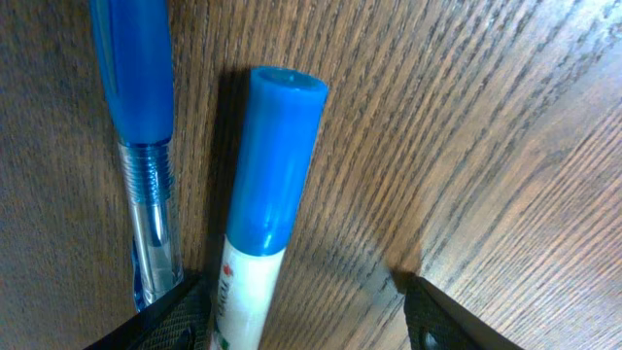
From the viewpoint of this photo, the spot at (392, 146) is 2.9in away.
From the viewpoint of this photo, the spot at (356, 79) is 2.6in away.
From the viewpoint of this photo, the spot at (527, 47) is 2.4in away.
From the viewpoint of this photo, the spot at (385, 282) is 3.8in away.
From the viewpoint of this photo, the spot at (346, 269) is 3.7in away.
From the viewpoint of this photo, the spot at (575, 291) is 3.8in away.
